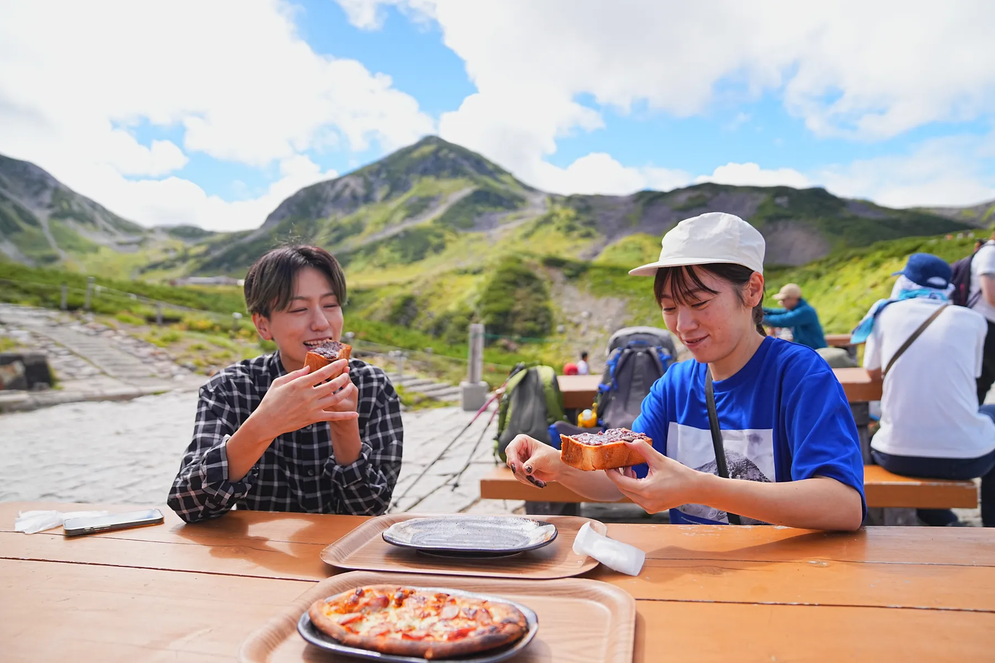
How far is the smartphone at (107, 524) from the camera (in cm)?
193.3
